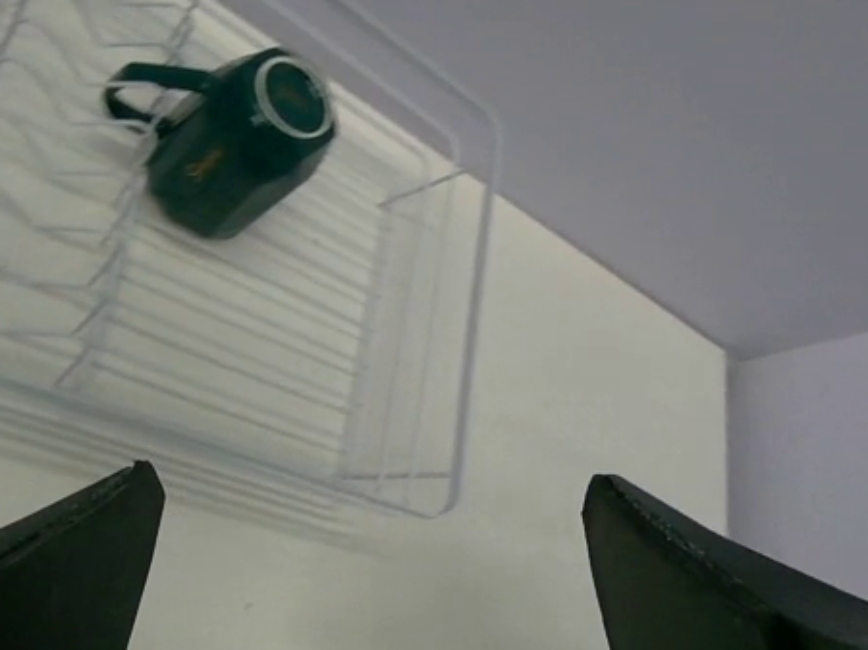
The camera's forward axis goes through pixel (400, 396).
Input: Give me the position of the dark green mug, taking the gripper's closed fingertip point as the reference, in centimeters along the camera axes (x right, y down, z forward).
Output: (-7.7, -15.6, 25.7)
